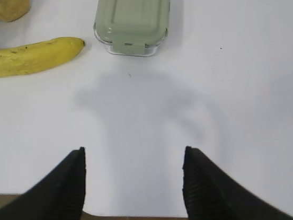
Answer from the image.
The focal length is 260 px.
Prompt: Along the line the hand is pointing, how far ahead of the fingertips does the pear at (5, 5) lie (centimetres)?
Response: about 33.8 centimetres

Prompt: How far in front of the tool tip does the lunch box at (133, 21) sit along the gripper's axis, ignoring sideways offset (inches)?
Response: about 10.9 inches

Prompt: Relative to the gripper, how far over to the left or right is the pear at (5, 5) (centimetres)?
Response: left 18.9 centimetres

